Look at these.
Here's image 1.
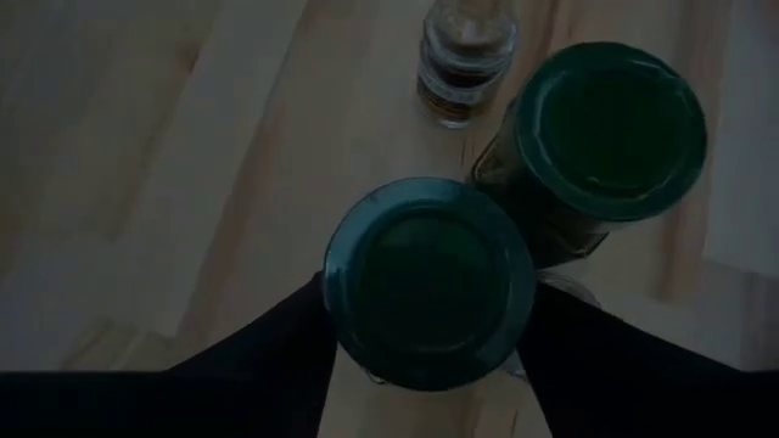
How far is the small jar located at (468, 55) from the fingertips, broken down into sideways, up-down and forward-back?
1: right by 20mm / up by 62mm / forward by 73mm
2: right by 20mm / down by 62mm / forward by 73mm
1: right by 20mm / up by 62mm / forward by 73mm

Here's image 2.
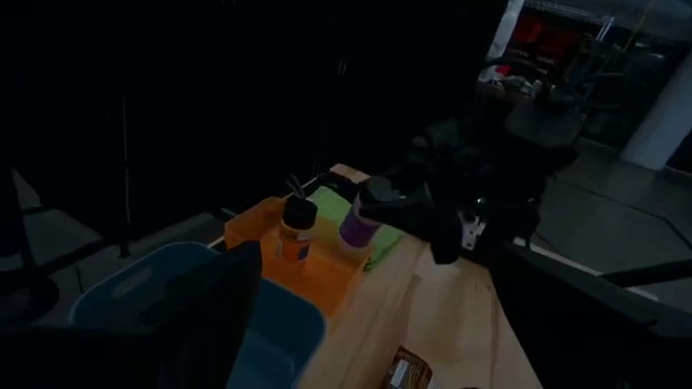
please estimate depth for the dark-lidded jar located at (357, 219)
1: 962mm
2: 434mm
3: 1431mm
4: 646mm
2: 434mm

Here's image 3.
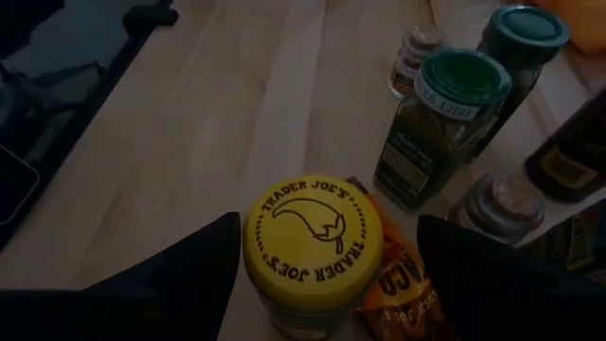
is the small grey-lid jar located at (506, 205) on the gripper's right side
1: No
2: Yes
2: Yes

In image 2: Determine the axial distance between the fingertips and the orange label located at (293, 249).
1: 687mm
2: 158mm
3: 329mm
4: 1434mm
3: 329mm

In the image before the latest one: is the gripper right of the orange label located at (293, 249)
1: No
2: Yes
2: Yes

